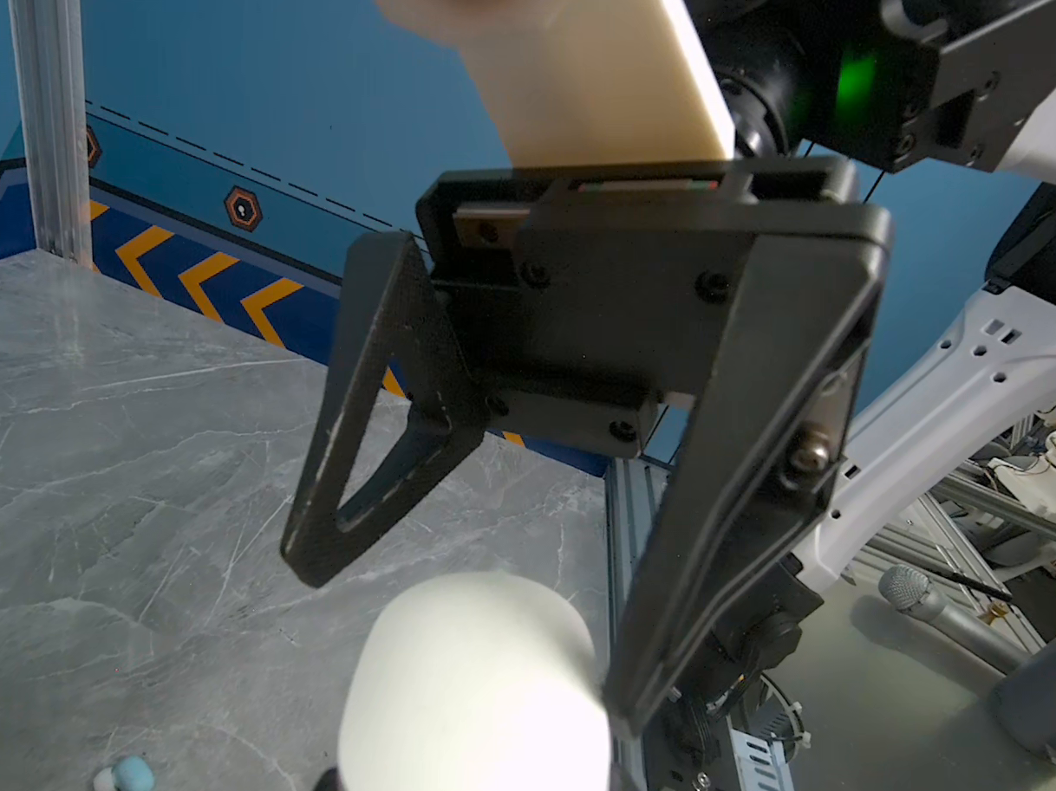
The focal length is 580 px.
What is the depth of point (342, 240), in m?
0.68
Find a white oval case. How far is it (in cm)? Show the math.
Location: (474, 748)
Opposite edges: (336, 766), (609, 766)
Apparent size = 609 - 336 = 273 px
True size ≈ 3.7 cm
Depth = focal length * true size / apparent size = 580 * 3.7 / 273 = 7.9 cm
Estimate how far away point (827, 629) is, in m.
0.61
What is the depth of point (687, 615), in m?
0.10
